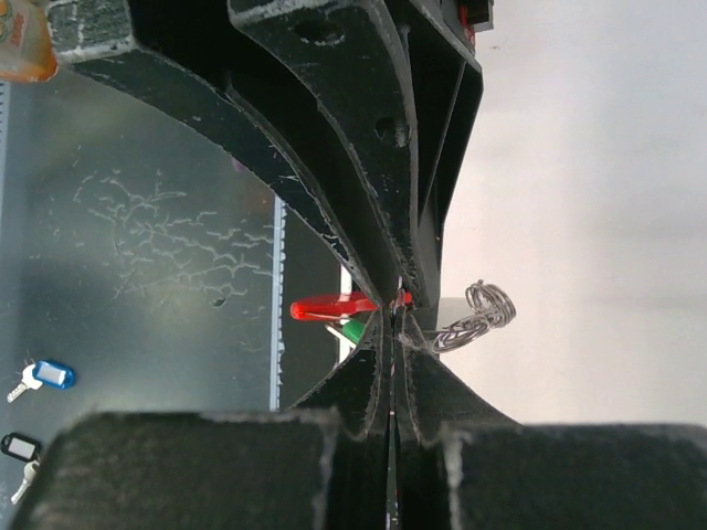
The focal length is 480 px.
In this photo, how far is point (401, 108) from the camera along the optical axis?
0.305 ft

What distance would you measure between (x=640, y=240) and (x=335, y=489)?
44.0cm

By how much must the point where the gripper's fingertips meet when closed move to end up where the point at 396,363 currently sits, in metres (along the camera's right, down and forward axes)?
(-0.004, 0.004, -0.050)

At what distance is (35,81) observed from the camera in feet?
1.816

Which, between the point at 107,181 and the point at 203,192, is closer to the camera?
the point at 203,192

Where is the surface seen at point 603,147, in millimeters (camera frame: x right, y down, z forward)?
(225, -106, 407)

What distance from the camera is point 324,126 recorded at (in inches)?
4.85

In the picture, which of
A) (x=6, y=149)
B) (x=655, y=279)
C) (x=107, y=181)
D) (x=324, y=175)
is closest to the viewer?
(x=324, y=175)

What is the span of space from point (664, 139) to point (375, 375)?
0.426m

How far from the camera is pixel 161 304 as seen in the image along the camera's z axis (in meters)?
0.509

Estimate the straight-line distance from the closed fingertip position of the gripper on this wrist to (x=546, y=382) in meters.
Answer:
0.316

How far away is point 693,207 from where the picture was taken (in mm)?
383

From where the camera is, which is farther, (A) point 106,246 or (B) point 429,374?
(A) point 106,246

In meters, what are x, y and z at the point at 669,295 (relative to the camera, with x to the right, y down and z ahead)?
(0.272, 0.026, 0.384)

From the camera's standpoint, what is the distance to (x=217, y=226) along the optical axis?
1.634 feet

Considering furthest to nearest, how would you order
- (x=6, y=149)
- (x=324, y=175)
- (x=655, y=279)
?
(x=6, y=149)
(x=655, y=279)
(x=324, y=175)

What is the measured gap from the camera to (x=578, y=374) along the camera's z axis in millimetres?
401

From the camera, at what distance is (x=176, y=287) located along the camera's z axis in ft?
1.659

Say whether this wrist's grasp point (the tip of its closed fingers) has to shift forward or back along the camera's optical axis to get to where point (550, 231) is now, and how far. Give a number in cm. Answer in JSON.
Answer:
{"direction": "forward", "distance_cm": 26.6}

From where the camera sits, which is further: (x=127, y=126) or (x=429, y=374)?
(x=127, y=126)

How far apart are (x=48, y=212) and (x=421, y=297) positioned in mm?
541

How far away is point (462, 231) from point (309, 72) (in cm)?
37.0

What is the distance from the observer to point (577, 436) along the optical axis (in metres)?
0.031

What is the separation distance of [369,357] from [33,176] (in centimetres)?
59.9

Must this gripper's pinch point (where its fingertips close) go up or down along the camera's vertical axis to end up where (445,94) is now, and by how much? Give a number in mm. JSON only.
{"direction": "up", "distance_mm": 61}

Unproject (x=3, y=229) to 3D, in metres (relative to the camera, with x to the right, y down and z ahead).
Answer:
(-0.392, -0.040, 0.571)

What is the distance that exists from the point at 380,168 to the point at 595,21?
1.391 feet
